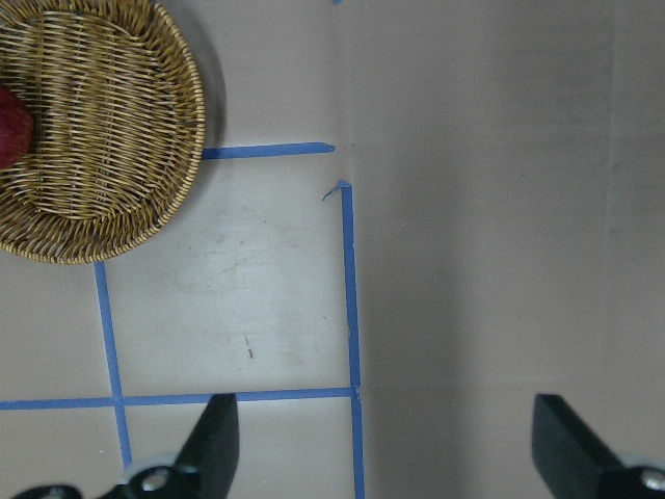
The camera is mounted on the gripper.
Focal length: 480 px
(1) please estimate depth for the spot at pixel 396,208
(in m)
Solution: Its depth is about 0.44 meters.
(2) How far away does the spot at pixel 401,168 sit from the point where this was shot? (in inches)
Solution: 17 inches from the camera.
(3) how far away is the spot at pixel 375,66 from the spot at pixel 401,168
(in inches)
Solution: Around 4 inches, point to point.
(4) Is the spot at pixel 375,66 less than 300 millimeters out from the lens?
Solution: Nope.
